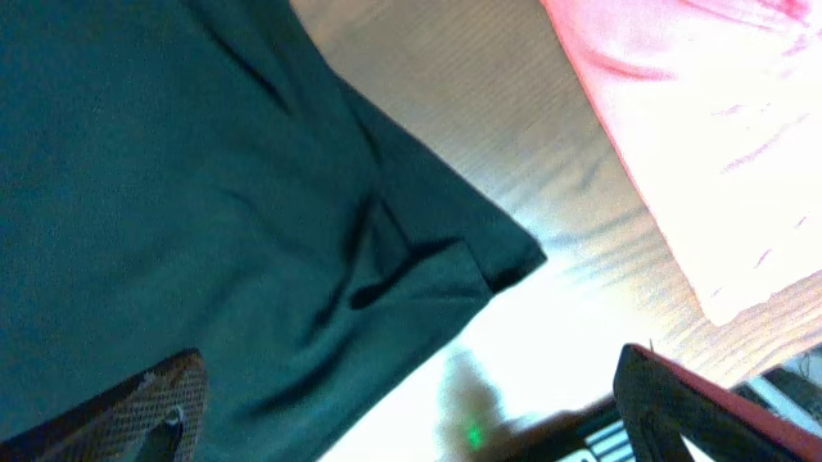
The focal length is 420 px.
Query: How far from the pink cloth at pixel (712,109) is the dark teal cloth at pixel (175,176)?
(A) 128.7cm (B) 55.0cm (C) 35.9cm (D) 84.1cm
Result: (C) 35.9cm
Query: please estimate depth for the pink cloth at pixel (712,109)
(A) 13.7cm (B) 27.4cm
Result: (B) 27.4cm
